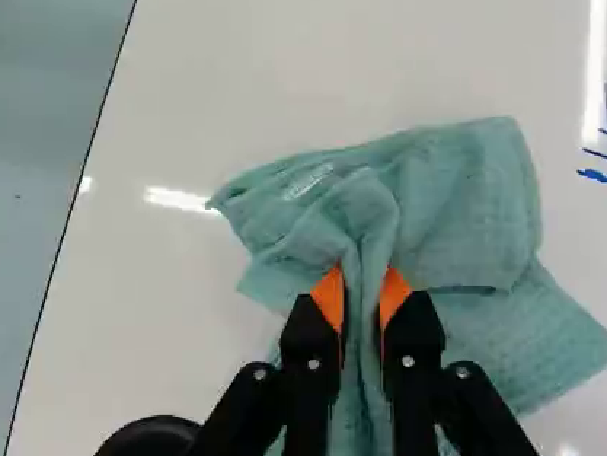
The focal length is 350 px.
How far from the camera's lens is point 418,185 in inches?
7.62

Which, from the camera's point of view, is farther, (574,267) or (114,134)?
(114,134)

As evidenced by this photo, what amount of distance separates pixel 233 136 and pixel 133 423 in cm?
18.3

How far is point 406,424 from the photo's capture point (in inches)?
4.01

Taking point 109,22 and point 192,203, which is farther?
point 109,22

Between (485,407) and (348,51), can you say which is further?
(348,51)

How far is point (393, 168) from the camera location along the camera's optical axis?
0.201m

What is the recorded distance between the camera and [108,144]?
255 millimetres

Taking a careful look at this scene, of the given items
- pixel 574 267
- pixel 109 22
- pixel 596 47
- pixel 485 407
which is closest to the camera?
pixel 485 407

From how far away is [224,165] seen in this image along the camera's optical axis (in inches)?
9.41

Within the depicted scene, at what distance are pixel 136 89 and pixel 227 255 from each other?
136mm

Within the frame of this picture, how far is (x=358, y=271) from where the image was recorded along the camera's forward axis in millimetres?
162

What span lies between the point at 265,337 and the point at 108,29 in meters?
1.417

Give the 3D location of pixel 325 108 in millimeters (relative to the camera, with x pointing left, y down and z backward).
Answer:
(-15, -81, -235)

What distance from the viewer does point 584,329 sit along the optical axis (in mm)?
181

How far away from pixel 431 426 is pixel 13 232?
4.218 feet

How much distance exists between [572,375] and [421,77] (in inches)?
8.16

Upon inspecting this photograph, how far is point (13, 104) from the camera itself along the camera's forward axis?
1.161 metres

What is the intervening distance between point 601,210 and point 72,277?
33.7 centimetres

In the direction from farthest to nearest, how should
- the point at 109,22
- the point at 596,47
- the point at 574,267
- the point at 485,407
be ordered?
the point at 109,22, the point at 596,47, the point at 574,267, the point at 485,407

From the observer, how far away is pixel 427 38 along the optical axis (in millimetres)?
232

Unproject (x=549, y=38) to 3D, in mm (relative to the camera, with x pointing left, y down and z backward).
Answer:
(-171, -133, -217)

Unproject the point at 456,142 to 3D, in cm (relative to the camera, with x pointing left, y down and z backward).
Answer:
(-9.3, -5.2, -20.0)
